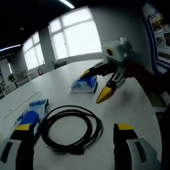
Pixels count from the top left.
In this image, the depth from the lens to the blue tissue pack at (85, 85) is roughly 30 cm.
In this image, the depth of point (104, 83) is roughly 38 cm.
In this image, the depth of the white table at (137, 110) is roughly 17 cm.
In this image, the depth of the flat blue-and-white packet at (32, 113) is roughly 19 cm.
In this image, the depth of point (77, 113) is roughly 20 cm.
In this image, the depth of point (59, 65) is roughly 222 cm.
